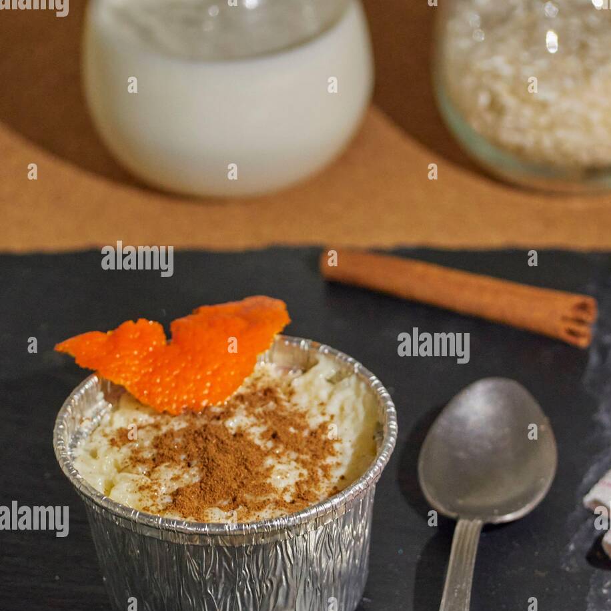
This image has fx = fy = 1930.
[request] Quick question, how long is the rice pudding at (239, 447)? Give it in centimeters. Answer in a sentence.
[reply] In real life, the rice pudding at (239, 447) is about 7.0 cm long.
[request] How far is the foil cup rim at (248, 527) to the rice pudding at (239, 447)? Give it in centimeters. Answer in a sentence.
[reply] The real-world distance between the foil cup rim at (248, 527) and the rice pudding at (239, 447) is approximately 3.6 cm.
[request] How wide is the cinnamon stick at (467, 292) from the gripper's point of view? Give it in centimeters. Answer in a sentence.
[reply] Measured across, the cinnamon stick at (467, 292) comes to 1.2 cm.
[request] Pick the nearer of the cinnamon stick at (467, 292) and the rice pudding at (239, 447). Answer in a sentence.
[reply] When the cinnamon stick at (467, 292) and the rice pudding at (239, 447) are compared by distance to the camera, the closer is the rice pudding.
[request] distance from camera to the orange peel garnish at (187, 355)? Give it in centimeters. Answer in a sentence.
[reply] The orange peel garnish at (187, 355) appears at a camera distance of 46.0 cm.
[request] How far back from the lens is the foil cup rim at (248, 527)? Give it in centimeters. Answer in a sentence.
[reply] In this image, the depth of the foil cup rim at (248, 527) is roughly 41.8 cm.
